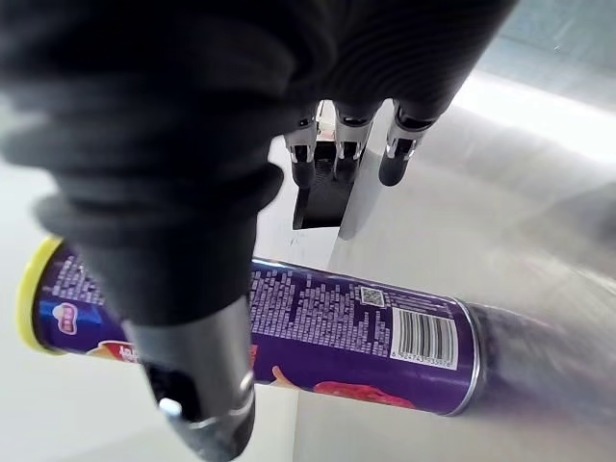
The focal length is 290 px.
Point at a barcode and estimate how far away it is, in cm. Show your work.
Position in the image: (424, 339)
Opposite edges: (393, 333), (457, 345)
Apparent size = √((457 − 393)² + (345 − 333)²) = 65 px
Actual size ≈ 3.6 cm
Distance = focal length × actual size / apparent size = 290 × 3.6 / 65 = 16.1 cm
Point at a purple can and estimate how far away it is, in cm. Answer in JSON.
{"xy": [334, 334], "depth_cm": 14.4}
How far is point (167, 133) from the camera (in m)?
0.04
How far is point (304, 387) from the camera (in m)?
0.15
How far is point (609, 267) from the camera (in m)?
0.12
